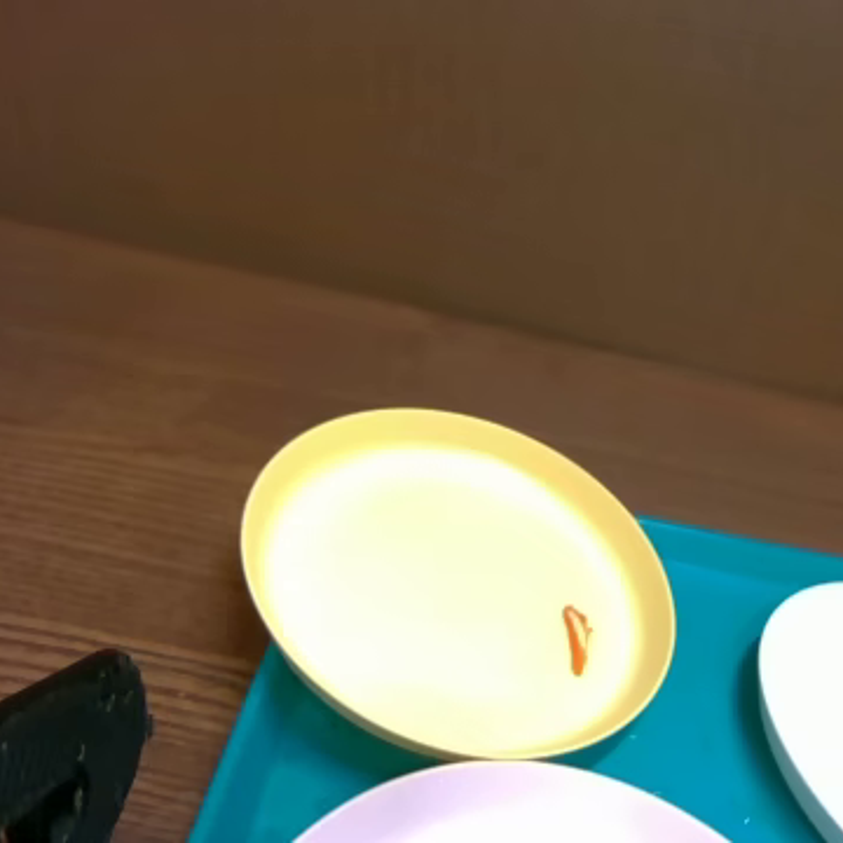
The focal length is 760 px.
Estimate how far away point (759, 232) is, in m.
0.575
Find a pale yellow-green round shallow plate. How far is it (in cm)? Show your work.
Pixel: (439, 539)
Endpoints: (249, 584), (666, 584)
Span in pixels = 666 - 249 = 417 px
Real span ≈ 17.8 cm
Distance from the camera = focal length · real span / span in pixels = 760 · 17.8 / 417 = 32.4 cm
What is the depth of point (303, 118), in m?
0.554
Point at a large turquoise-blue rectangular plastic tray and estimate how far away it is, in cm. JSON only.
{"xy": [303, 759], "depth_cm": 25.8}
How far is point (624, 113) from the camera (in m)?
0.535
